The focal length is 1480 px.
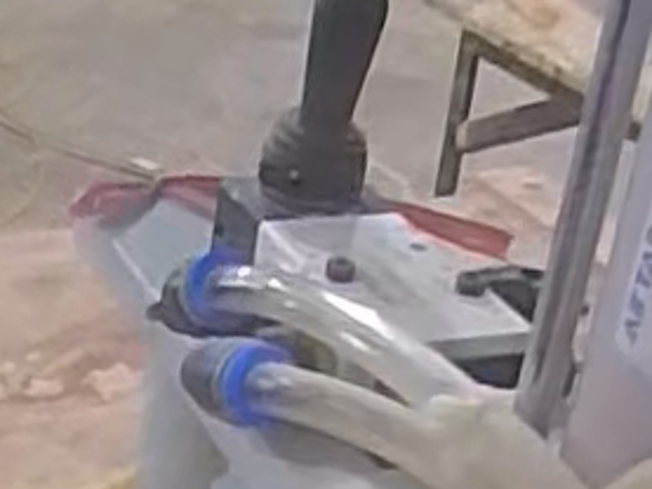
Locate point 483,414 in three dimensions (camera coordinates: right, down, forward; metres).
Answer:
(0.026, 0.029, 0.254)

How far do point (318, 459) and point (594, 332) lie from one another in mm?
103

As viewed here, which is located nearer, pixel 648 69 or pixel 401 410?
pixel 648 69

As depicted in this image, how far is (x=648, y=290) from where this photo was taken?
223mm

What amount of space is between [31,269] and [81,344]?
0.151 meters

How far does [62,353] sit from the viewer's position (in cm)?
107.3

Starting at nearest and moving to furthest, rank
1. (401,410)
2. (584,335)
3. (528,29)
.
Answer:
(584,335)
(401,410)
(528,29)

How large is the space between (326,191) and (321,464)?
0.082 metres

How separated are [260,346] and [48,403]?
0.748 m

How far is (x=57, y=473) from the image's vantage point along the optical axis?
0.959 metres

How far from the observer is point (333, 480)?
0.322m

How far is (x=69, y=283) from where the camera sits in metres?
1.195

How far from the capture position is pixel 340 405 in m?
0.285

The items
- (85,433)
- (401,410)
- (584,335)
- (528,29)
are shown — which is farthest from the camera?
(528,29)

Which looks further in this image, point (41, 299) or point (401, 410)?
point (41, 299)

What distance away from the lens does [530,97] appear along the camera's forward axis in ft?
7.506

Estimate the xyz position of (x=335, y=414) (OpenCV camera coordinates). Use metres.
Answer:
(0.002, 0.033, 0.287)

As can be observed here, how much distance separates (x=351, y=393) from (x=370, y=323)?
15 mm

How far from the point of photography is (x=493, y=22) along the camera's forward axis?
2561 mm

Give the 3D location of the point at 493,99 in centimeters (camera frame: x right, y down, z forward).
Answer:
(25.2, -22.2, 235.4)

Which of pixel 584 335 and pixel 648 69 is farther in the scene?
pixel 584 335

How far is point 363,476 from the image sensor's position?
32.0cm

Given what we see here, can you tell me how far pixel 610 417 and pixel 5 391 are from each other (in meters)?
0.870
